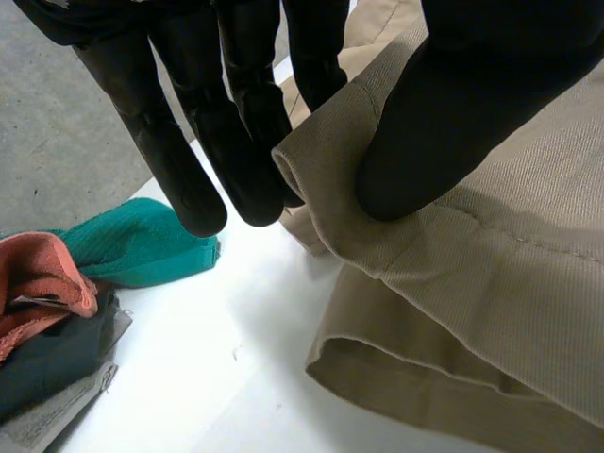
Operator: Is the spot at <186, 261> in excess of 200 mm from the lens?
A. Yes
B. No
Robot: A.
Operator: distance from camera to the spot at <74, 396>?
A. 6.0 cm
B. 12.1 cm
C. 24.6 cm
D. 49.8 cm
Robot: C.
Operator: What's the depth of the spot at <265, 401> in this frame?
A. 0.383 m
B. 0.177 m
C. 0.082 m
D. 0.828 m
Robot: B.
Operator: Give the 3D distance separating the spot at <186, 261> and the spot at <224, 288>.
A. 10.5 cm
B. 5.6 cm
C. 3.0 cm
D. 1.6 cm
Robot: B.
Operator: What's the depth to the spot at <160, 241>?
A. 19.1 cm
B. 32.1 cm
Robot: B.
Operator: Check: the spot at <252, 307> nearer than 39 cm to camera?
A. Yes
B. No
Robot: A.
